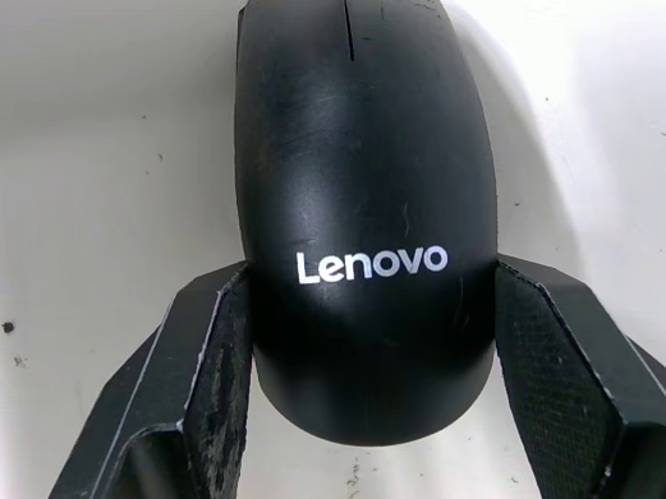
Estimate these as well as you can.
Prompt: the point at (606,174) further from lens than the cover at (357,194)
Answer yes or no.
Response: Yes.

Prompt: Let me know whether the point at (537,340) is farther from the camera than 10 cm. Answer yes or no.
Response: No.

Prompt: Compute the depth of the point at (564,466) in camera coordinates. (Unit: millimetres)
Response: Its depth is about 67 mm.

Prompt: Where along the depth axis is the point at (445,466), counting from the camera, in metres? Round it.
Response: Estimated at 0.13 m.

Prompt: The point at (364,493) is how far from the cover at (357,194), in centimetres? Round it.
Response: My estimate is 8 cm.

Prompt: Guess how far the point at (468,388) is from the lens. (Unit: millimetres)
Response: Looks like 92 mm.

